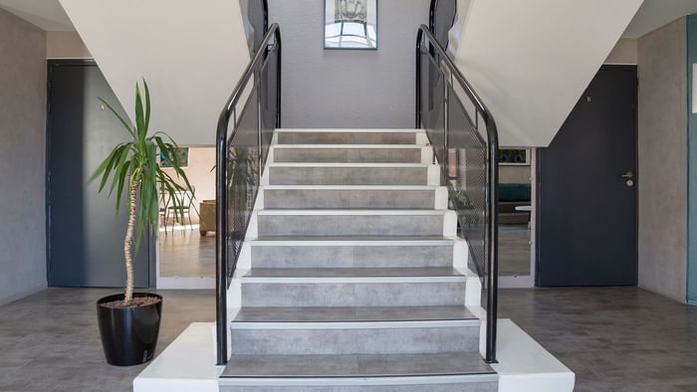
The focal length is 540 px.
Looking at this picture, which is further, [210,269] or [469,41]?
[210,269]

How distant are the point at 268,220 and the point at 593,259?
153 inches

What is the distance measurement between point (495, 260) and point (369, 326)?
73 cm

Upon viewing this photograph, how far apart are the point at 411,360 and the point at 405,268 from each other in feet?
2.47

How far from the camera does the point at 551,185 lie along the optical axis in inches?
228

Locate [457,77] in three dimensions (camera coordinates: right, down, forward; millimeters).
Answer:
(680, -742, 3355)

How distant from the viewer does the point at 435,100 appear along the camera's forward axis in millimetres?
4520

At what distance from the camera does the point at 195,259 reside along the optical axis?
18.6 ft

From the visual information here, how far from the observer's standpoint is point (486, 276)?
2799 millimetres

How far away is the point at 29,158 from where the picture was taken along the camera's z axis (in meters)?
5.43

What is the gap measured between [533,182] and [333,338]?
3784 mm

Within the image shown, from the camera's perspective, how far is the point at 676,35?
5.20 meters

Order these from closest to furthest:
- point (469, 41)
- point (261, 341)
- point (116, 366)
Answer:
point (261, 341) < point (116, 366) < point (469, 41)

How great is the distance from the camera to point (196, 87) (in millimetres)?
4531

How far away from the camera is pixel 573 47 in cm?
405

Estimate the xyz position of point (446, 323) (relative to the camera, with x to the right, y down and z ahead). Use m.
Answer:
(0.52, 0.68, 2.84)

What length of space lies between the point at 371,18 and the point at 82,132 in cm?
334

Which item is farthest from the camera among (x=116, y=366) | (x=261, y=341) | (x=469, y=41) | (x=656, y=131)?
(x=656, y=131)

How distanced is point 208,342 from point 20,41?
3991mm

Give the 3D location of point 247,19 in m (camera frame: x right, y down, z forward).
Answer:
(-0.81, -1.42, 4.32)

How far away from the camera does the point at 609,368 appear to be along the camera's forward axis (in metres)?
3.28

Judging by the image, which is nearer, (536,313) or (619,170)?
(536,313)

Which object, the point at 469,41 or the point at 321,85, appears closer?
the point at 469,41
